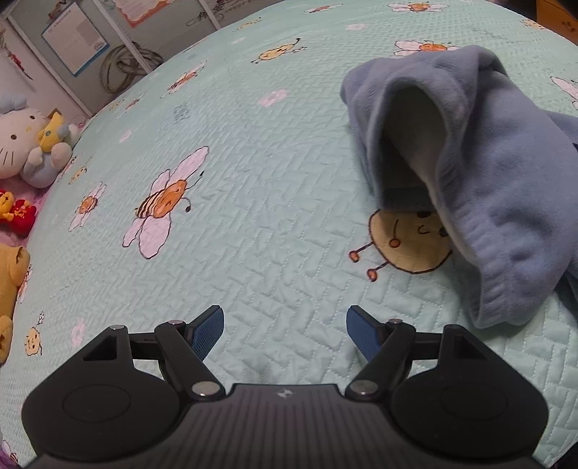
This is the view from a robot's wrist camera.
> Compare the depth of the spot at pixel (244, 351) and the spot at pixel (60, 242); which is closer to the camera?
spot at pixel (244, 351)
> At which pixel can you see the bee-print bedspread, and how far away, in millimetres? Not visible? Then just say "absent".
(253, 223), 278 millimeters
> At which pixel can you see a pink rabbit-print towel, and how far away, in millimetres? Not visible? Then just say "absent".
absent
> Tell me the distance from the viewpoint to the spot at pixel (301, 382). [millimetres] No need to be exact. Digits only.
185
